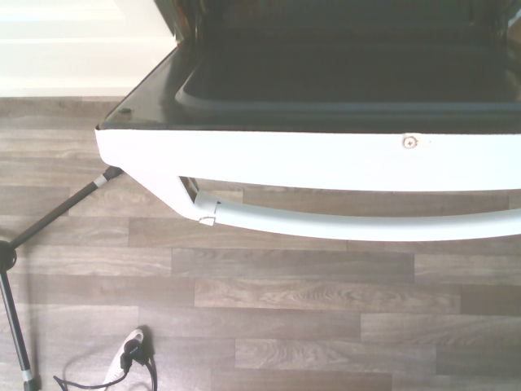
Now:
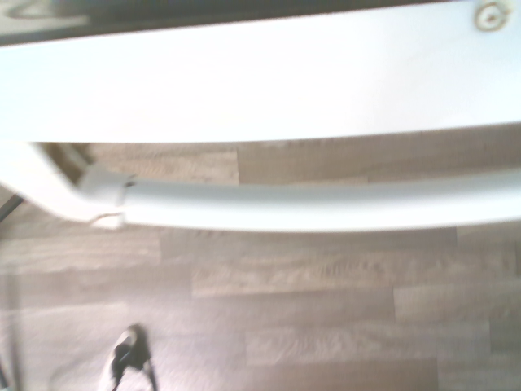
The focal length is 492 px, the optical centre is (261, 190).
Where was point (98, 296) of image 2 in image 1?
[114, 299]
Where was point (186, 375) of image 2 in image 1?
[182, 373]
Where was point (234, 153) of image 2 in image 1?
[240, 193]
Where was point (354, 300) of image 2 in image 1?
[328, 320]
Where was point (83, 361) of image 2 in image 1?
[95, 353]
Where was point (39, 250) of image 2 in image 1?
[69, 255]
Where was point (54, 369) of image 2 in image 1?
[69, 358]
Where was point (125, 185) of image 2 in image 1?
[216, 203]
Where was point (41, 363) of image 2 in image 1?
[58, 353]
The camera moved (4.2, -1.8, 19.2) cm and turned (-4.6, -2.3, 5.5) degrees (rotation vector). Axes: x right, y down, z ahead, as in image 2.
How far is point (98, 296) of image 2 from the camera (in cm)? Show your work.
Same point in image 1: (114, 299)
Lens distortion: small
With the camera's turn undone = (114, 299) rotated by (4.6, 2.3, -5.5) degrees = (146, 270)
Parallax in x = 146 - 98 = 48 px
Pixels from centre = 146 - 261 = -115 px
Depth = (focal length × move right - pixels from centre × move ahead) / parallax = (492 × 4.2 - (-115) × 19.2) / 48 = (2066.4 - (-2208)) / 48 = 4274.4 / 48 = 89.0 cm
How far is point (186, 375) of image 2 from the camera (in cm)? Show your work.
Same point in image 1: (182, 373)
Lens distortion: small
With the camera's turn undone = (182, 373) rotated by (4.6, 2.3, -5.5) degrees = (219, 334)
Parallax in y = 334 - 375 = -41 px
Pixels from centre = 334 - 190 = 144 px
Depth = (focal length × move down - pixels from centre × move ahead) / parallax = (492 × (-1.8) - 144 × 19.2) / (-41) = (-885.6 - 2764.8) / (-41) = -3650.4 / (-41) = 89.0 cm
